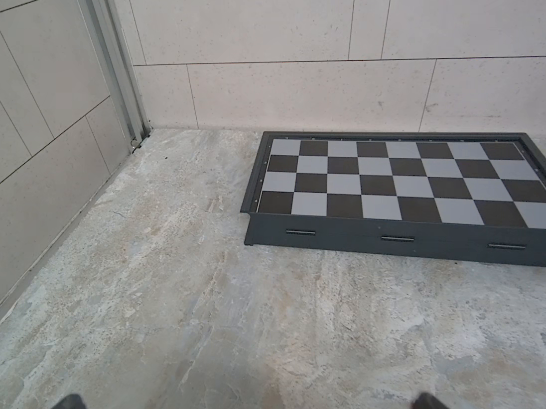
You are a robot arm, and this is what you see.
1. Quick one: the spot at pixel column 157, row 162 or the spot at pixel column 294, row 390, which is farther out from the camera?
the spot at pixel column 157, row 162
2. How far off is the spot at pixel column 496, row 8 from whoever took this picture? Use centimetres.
approximately 37.1 centimetres
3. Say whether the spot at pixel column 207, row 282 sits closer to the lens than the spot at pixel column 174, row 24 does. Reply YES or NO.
YES
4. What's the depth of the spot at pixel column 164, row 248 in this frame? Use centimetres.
approximately 30.0 centimetres
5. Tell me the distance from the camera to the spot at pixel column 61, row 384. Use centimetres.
approximately 20.9 centimetres
